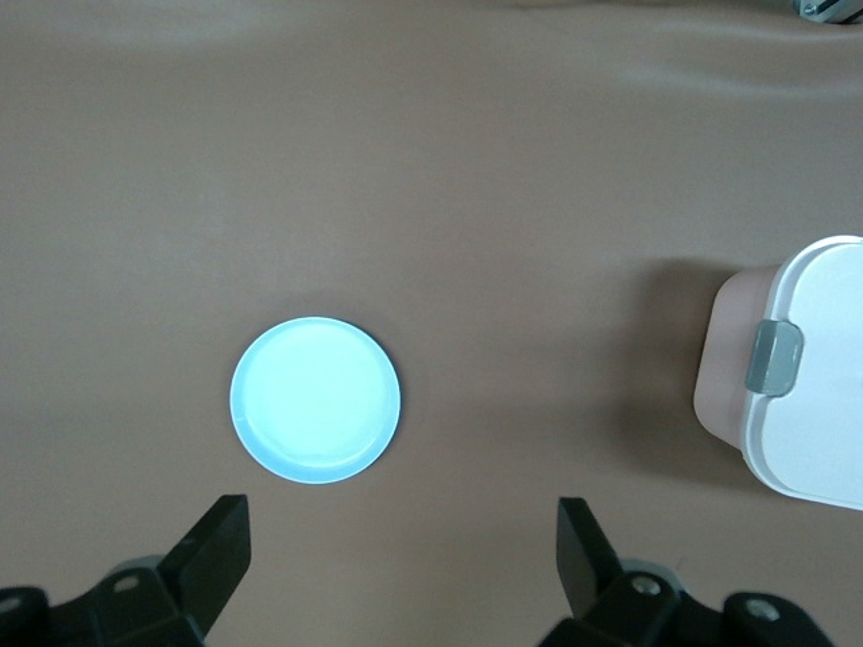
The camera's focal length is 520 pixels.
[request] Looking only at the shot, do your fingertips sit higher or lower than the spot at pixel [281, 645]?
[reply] higher
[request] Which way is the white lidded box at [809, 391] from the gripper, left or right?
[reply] right
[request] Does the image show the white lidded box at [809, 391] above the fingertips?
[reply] yes
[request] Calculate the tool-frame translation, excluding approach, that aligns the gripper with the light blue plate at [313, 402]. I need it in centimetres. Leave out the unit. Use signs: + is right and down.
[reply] [-12.8, 5.7]
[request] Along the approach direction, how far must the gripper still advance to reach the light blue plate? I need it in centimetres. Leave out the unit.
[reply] 42.0
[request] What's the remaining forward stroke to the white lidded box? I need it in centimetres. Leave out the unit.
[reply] 28.8
